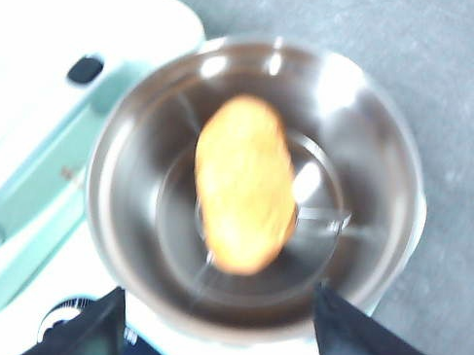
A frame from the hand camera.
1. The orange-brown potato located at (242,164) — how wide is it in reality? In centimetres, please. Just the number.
4.6
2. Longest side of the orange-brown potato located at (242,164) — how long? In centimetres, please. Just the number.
9.3
